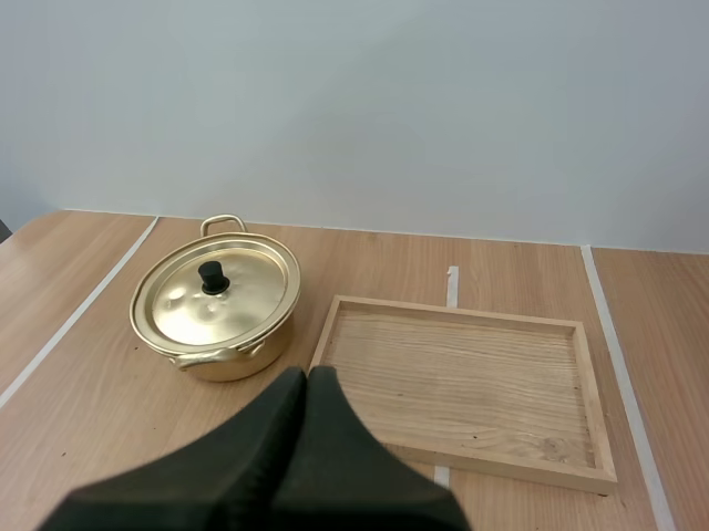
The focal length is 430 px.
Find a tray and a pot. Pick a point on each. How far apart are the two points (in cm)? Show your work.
Tray: pixel (464, 388), depth ≈ 40.6 cm
Pot: pixel (215, 304), depth ≈ 41.6 cm
Gap in the image plane ≈ 25.1 cm
Depth gap = 41.6 − 40.6 = 1.0 cm
Distance = √(gap in the image plane² + depth gap²) = √(25.1² + 1.0²) = 25.1 cm
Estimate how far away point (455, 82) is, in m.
0.445
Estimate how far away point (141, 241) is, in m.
0.628
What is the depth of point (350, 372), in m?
0.428
